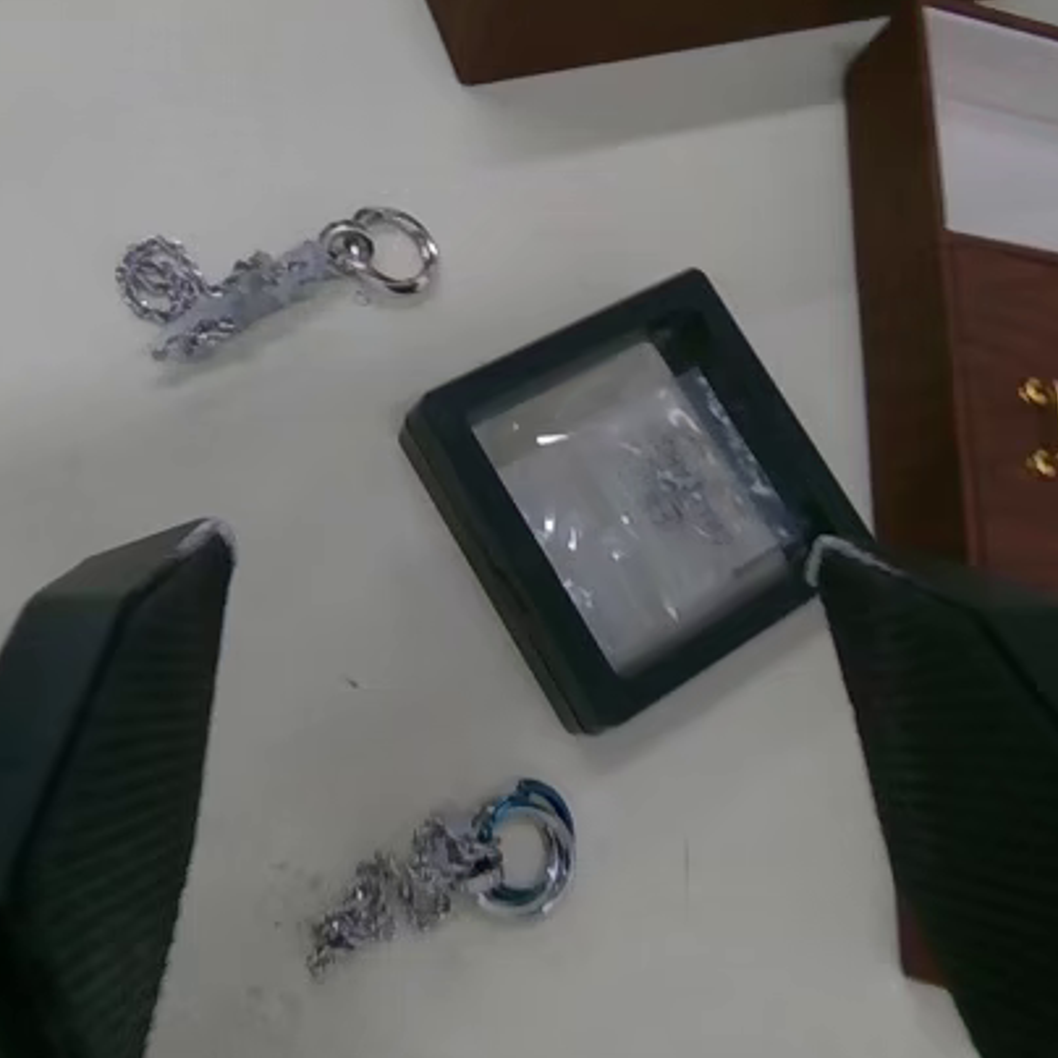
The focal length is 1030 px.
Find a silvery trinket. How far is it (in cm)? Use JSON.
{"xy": [163, 284], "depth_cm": 19.5}
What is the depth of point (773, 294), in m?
0.231
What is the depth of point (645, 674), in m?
0.180
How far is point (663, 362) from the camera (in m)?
0.206
